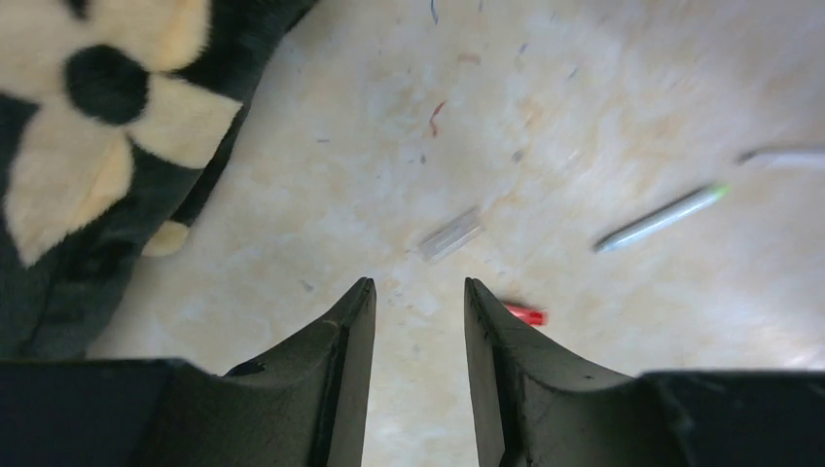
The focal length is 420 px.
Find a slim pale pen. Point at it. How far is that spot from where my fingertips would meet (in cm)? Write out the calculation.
Where the fingertips would meet: at (419, 288), depth: about 14.9 cm
Slim pale pen: at (699, 198), depth: about 25.7 cm
Ahead = object depth - fingertip depth = 25.7 - 14.9 = 10.8 cm
Right of the fingertips: about 17.3 cm
Down from the fingertips: about -4.1 cm
Total distance = sqrt(ahead^2 + right^2 + down^2) = sqrt(10.8^2 + 17.3^2 + (-4.1)^2) = 20.8 cm
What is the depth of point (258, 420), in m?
0.047
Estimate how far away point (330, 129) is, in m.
0.253
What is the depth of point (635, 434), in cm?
3.7
